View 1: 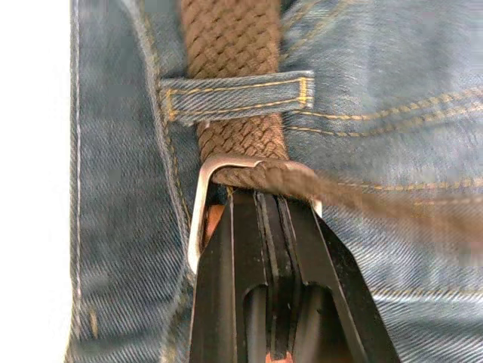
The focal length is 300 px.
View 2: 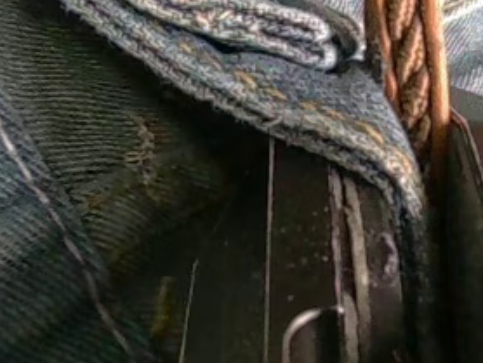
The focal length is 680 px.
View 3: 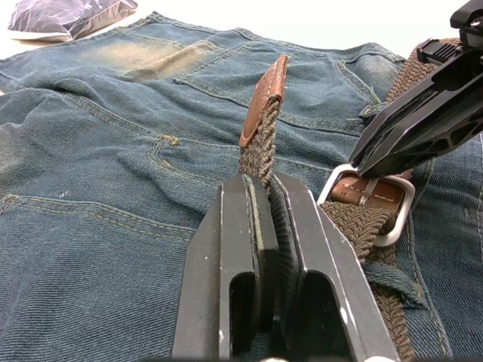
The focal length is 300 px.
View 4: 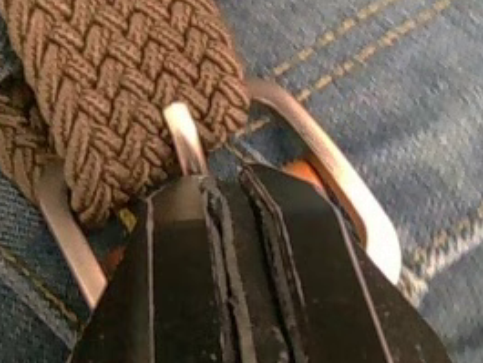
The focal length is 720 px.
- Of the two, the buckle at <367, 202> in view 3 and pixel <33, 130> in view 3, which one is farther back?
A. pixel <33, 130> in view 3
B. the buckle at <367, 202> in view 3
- A.
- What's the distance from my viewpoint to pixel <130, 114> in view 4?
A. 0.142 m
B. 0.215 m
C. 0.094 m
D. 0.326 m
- C.
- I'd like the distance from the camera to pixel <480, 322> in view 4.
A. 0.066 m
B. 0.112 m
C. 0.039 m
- B.
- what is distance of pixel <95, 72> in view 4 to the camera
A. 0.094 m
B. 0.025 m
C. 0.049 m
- A.
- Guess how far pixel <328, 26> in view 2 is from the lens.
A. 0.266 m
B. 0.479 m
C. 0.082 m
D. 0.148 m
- C.
